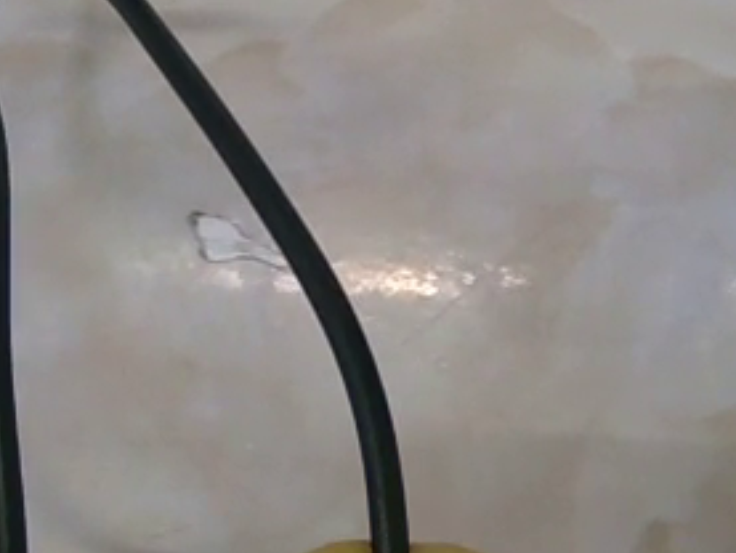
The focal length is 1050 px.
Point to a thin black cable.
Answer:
(174, 59)

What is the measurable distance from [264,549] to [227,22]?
7.9cm

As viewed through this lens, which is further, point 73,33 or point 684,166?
point 73,33

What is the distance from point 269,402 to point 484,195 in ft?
0.144

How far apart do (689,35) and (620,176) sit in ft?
0.071

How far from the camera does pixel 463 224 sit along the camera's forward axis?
150 mm

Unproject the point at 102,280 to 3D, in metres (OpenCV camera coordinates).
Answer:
(-0.041, 0.000, 0.162)

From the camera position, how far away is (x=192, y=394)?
159 mm

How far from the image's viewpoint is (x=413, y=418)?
15.2cm

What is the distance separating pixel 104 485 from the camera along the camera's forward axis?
0.162 meters

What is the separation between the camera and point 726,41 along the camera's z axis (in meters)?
0.142

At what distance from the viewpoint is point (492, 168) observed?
14.9cm

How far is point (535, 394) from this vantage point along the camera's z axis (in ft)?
0.485

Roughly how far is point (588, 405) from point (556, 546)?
2.0 centimetres

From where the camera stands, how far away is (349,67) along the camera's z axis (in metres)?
0.154

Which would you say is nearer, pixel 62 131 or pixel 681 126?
pixel 681 126

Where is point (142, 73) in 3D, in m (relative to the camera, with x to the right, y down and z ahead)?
(-0.035, -0.032, 0.161)
